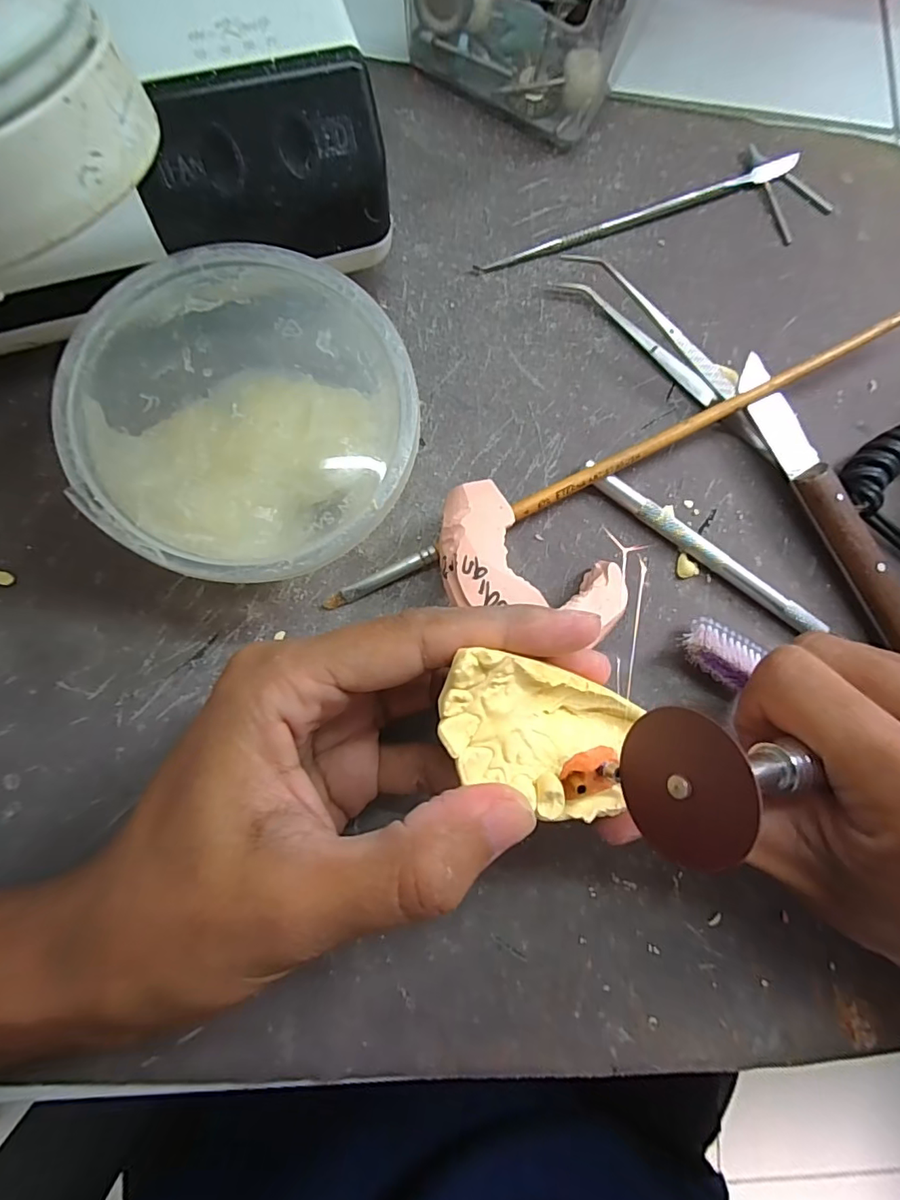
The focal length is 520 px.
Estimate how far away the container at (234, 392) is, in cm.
17.7
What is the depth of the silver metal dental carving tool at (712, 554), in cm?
20.8
